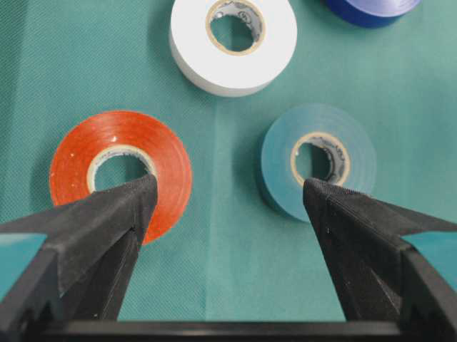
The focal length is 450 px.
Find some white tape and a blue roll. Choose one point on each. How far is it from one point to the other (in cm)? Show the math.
White tape: pixel (223, 71), depth ≈ 26.4 cm
Blue roll: pixel (323, 126), depth ≈ 27.2 cm
Offset in the image plane ≈ 6.8 cm
Depth offset = 27.2 - 26.4 = 0.8 cm
Total distance = √(offset in the image plane² + depth offset²) = √(6.8² + 0.8²) = 6.8 cm
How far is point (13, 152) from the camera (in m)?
0.251
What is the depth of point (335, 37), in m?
0.304
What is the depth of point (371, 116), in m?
0.301
